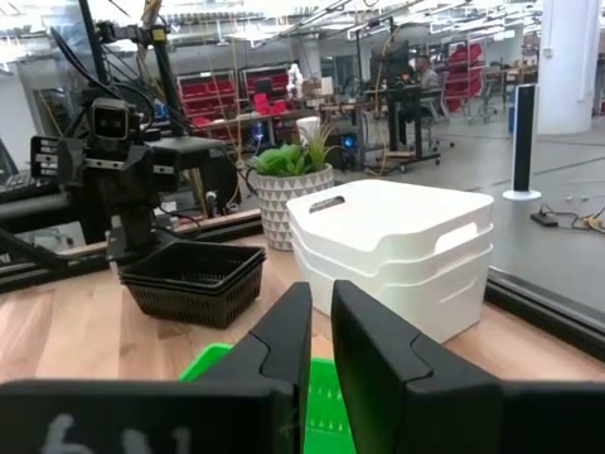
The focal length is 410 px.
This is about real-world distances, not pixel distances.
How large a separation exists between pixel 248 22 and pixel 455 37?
2184mm

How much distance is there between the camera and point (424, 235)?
0.35 meters

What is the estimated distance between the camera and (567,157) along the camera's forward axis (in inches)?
147.39

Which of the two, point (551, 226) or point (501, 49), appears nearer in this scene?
point (551, 226)

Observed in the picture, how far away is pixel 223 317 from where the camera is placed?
473 millimetres

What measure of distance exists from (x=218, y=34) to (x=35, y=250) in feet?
12.69

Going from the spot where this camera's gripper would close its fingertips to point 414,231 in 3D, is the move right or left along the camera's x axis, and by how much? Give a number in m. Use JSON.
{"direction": "right", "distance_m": 0.088}

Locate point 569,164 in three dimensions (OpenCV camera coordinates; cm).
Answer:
(222.0, -52.0, 357.0)

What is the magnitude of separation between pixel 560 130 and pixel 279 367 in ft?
15.41

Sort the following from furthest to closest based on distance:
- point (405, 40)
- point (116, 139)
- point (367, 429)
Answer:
point (405, 40), point (116, 139), point (367, 429)

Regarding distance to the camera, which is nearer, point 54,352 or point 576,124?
point 54,352

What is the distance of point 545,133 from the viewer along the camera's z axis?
4066mm

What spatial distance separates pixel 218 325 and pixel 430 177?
139.20 inches

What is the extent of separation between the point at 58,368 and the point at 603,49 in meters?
5.23

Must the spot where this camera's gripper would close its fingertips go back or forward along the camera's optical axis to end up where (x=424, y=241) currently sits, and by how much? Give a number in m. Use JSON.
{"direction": "forward", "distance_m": 0.244}

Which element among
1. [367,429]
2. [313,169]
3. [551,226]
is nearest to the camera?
[367,429]

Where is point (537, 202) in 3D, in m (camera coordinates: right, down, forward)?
(1.720, -0.180, 3.126)

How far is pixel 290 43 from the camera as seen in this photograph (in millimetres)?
4247

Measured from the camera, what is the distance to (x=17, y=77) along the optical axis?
3299 mm

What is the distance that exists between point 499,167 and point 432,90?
127.9 cm

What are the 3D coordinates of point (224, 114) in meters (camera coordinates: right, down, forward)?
(-0.736, -1.065, 3.879)

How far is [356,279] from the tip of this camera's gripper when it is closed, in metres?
0.29

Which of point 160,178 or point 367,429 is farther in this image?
point 160,178

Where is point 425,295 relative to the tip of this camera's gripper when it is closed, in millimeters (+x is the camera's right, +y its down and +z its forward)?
(104, 41, 262)

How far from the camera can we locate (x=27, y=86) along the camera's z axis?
3.33 meters

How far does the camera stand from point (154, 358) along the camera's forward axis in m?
0.43

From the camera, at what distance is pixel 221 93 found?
155.84 inches
